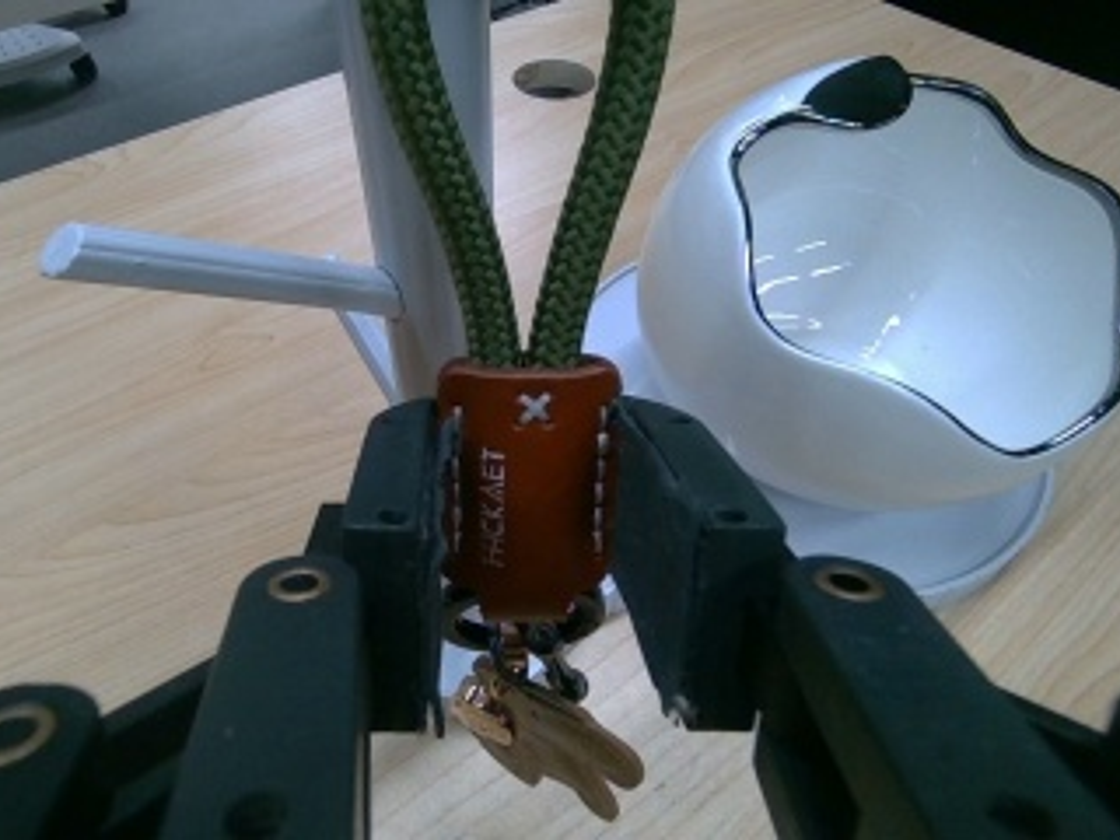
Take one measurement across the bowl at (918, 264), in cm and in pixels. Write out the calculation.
Actual size ≈ 12.0 cm
Edges: (693, 149), (1077, 442)
Size in the image = √((1077 − 693)² + (442 − 149)²) = 483 px
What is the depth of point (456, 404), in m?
0.09
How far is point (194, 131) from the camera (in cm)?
42.1
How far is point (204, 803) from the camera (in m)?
0.05
